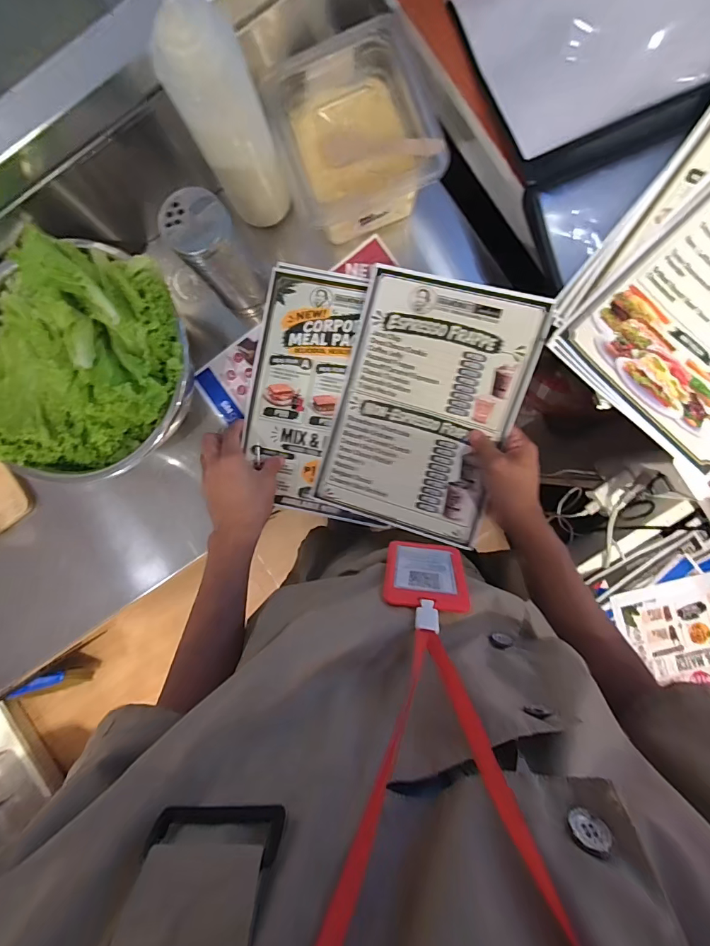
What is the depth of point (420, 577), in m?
0.377
